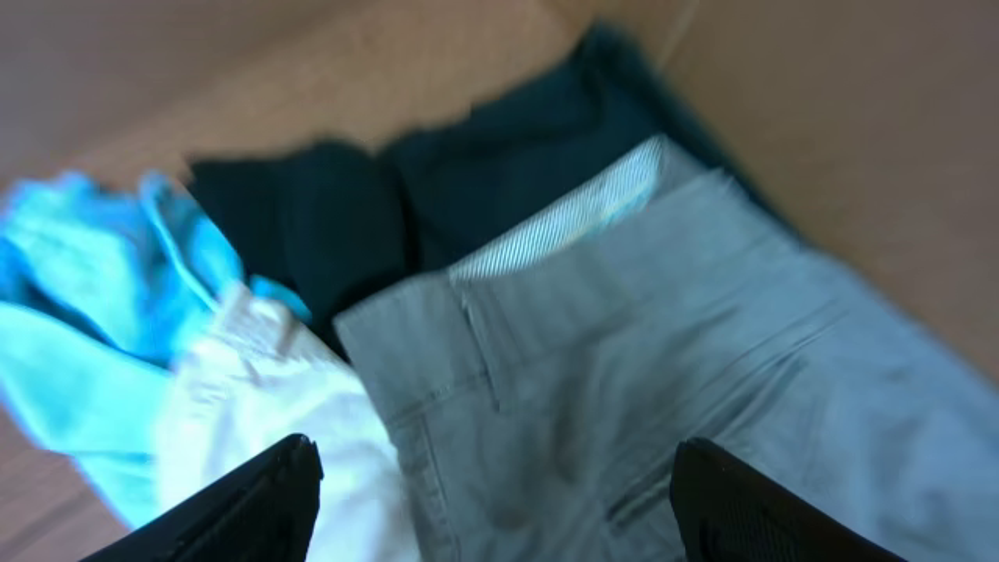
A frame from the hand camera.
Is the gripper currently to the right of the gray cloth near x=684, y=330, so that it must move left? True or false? False
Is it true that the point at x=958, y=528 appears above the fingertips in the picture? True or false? False.
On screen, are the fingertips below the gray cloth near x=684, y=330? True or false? True.
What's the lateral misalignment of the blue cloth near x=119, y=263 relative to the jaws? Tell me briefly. Close to 15.5 centimetres left.
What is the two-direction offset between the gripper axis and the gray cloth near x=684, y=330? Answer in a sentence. Move 9.0 centimetres right and 5.2 centimetres down.
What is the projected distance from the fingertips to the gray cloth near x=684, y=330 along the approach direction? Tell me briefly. Close to 14.0 centimetres.
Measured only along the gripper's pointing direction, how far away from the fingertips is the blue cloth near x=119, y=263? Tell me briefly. Looks like 11.8 centimetres.
